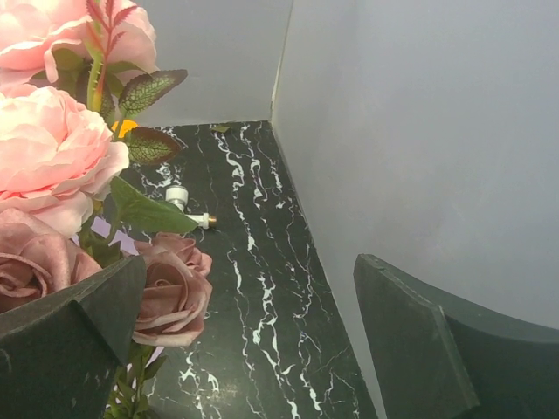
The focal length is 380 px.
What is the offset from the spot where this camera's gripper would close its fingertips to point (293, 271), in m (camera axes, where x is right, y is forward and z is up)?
(0.034, 0.492, -0.083)

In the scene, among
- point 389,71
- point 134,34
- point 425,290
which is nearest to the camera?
point 425,290

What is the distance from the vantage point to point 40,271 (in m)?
0.108

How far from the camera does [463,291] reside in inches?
13.04

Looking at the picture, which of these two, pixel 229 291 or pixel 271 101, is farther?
pixel 271 101

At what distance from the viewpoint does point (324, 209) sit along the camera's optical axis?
2.004 feet

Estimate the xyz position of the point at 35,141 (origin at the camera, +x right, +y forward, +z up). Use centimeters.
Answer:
(-8.6, 12.6, 2.4)

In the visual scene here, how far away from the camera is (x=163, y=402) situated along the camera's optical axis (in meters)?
0.486

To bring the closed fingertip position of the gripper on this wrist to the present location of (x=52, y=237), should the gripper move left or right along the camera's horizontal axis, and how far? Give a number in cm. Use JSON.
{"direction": "left", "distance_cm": 6.5}

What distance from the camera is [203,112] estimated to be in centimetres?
78.5

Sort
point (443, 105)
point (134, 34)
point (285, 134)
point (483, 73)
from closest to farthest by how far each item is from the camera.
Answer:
point (134, 34) → point (483, 73) → point (443, 105) → point (285, 134)

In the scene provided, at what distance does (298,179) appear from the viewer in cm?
71.4

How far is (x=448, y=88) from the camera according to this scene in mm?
322

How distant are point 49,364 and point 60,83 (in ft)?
0.412

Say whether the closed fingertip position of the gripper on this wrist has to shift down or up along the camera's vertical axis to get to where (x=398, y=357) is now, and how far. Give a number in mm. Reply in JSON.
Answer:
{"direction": "down", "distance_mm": 21}

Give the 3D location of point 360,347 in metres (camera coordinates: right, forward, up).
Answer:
(0.120, 0.573, -0.207)

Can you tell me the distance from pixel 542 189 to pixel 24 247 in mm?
288

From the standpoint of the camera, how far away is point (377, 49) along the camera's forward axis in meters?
0.414

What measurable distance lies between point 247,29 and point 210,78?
115 millimetres

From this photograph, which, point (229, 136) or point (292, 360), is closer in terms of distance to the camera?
point (292, 360)

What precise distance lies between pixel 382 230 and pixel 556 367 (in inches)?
15.87

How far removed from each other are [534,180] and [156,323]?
25.0cm

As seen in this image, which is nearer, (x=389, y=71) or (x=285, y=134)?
(x=389, y=71)

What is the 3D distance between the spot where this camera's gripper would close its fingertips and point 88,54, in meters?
0.111

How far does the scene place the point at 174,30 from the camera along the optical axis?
0.630 meters

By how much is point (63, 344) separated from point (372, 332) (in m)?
0.094

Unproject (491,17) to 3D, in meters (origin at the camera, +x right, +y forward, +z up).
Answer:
(0.149, 0.276, 0.135)
